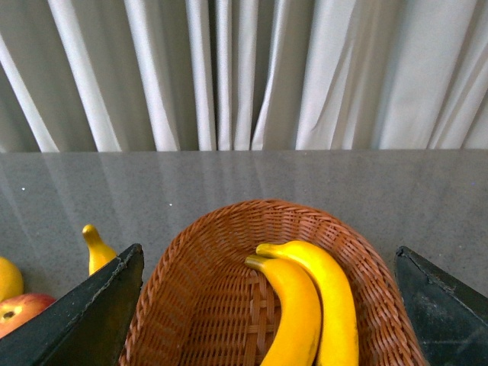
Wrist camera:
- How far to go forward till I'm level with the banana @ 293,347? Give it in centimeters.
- Moving straight along its axis, the tool tip reaches the level of the banana @ 293,347 after 7.6 centimeters.
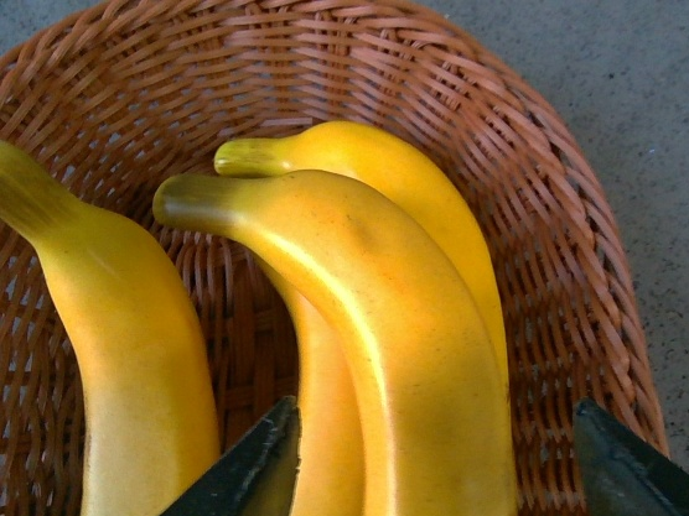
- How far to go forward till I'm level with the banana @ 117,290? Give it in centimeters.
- Moving straight along its axis, the tool tip reaches the level of the banana @ 117,290 after 4.8 centimeters.
